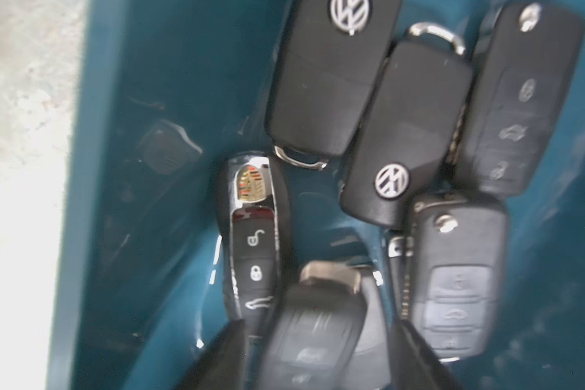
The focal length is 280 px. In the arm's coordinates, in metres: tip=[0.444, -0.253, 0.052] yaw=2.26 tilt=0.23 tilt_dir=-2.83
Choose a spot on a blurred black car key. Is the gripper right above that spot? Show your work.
Blurred black car key: at (308, 342)
Spot straight below the gripper: (321, 328)
Offset right in the image ≈ -0.004 m
Offset up in the image ≈ -0.003 m
Image right, in the arm's axes = (cos(yaw), sin(yaw)) = (cos(2.26), sin(2.26)) = (-0.636, 0.772)
Image up, in the arm's axes = (-sin(yaw), cos(yaw)) = (-0.772, -0.636)
Move = offset right × image right + offset up × image up = -0.004 × (-0.636, 0.772) + (-0.003) × (-0.772, -0.636) = (0.005, -0.001) m
Goal = tip + move = (0.444, -0.253) + (0.005, -0.001) = (0.449, -0.254) m
Length of the move = √(0.005² + (-0.001)²) = 0.005 m
Lined up (within 0.02 m)? 0.005 < 0.02, so yes
